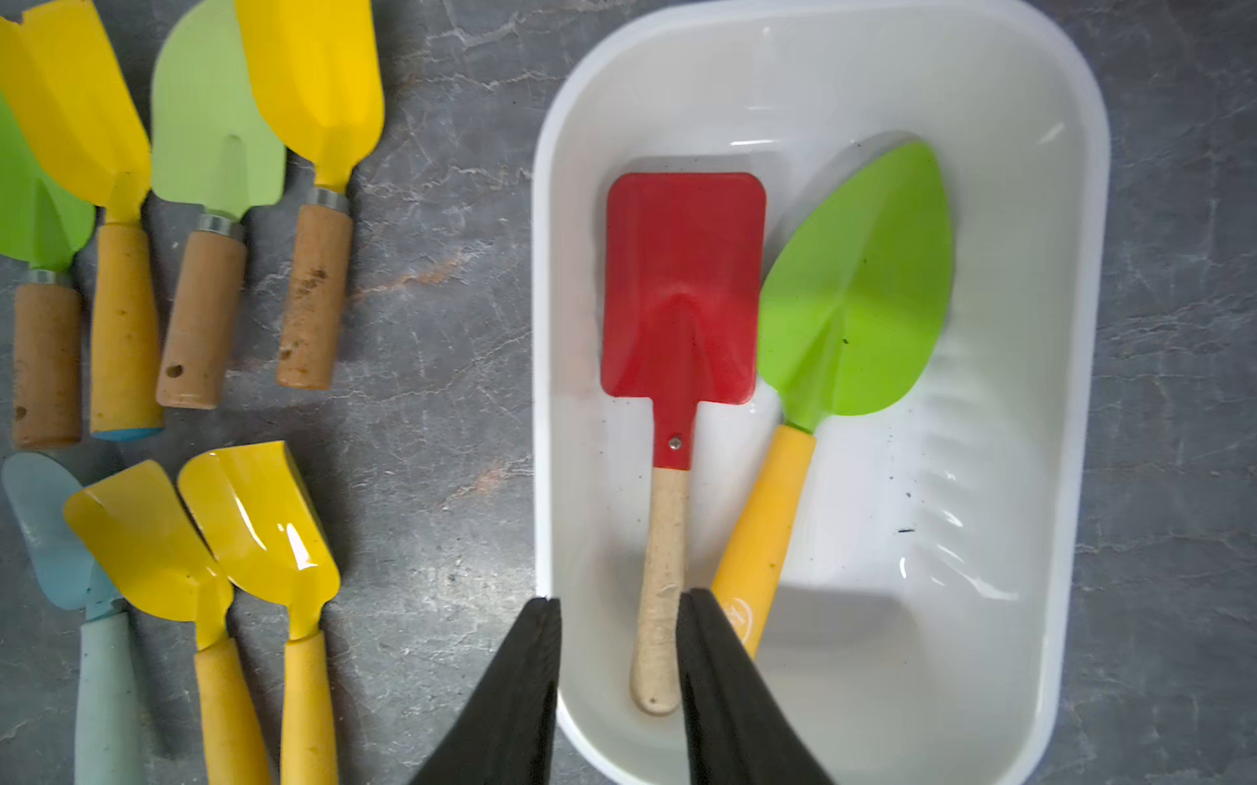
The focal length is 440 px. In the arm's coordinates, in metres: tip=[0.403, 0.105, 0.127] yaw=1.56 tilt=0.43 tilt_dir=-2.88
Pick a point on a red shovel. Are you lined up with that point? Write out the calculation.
Red shovel: at (683, 222)
Where the gripper would land: (649, 494)
Offset right in the image ≈ 0.014 m
Offset up in the image ≈ 0.110 m
Image right, in the arm's axes = (cos(yaw), sin(yaw)) = (cos(1.56), sin(1.56)) = (0.011, 1.000)
Image up, in the arm's axes = (-sin(yaw), cos(yaw)) = (-1.000, 0.011)
Move = offset right · image right + offset up · image up = 0.014 · (0.011, 1.000) + 0.110 · (-1.000, 0.011) = (-0.110, 0.015) m
Target = tip + move = (0.403, 0.105) + (-0.110, 0.015) = (0.293, 0.120) m
Length of the move = √((-0.110)² + 0.015²) = 0.111 m
Lined up (within 0.02 m)? 0.111 ≥ 0.02, so no
